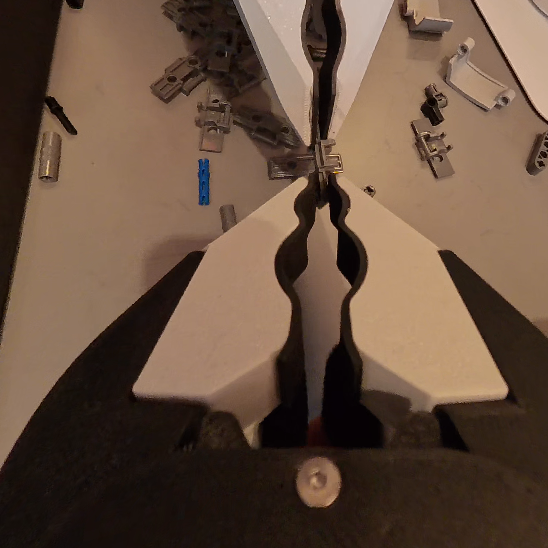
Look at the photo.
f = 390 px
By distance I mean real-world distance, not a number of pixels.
Question: Measure pixel (257, 29) to pixel (470, 111), straight line.
Answer: ~0.157 m

Question: Work out how far pixel (195, 263) is from the camera's viewpoint.
Answer: ~0.094 m

Question: Of pixel (222, 131) and pixel (439, 296), which lies nearer to the camera?
Answer: Pixel (439, 296)

Question: How long would a straight line from pixel (439, 296) to pixel (195, 263) be?
Answer: ~0.056 m

Question: Does pixel (280, 428) lie farther from the camera than pixel (470, 111)? (Y/N)
Answer: N

